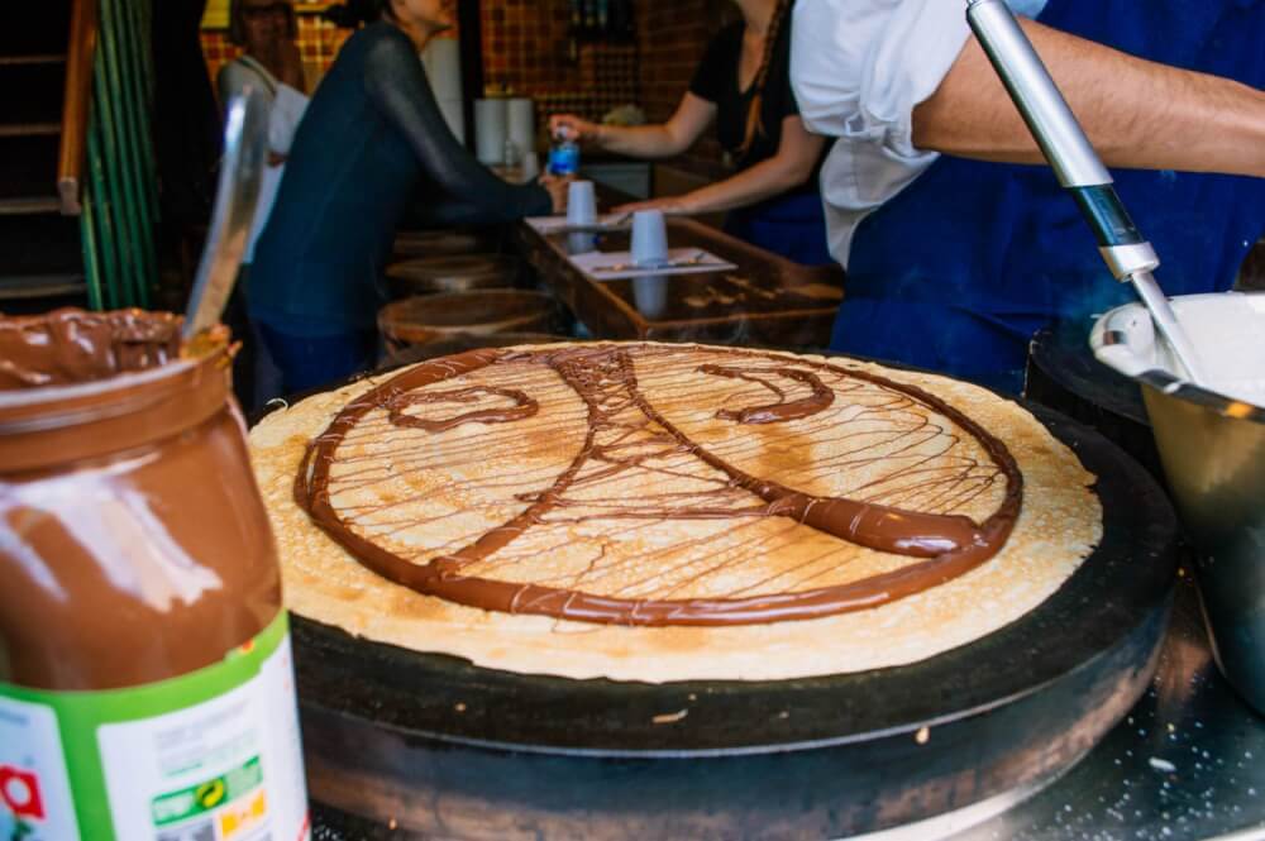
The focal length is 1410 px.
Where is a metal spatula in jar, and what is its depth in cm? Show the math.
Position in the image: (230, 213)
Endpoints: (190, 344), (258, 91)
Size in pixels = sqrt((258 - 190)^2 + (344 - 91)^2) = 262 px
Actual size: about 9.3 cm
Depth = focal length * actual size / size in pixels = 1410 * 9.3 / 262 = 50.0 cm
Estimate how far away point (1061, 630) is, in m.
0.65
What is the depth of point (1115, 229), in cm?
72.8
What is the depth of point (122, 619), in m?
0.48
